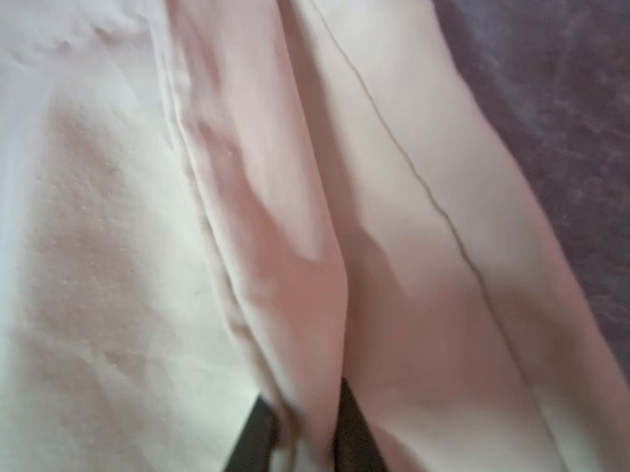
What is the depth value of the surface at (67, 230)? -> 0.09 meters
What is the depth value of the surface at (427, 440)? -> 0.11 meters
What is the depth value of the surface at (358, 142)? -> 0.10 meters
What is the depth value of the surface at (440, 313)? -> 0.11 meters
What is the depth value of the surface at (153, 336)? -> 0.10 meters
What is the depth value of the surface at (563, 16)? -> 0.11 meters
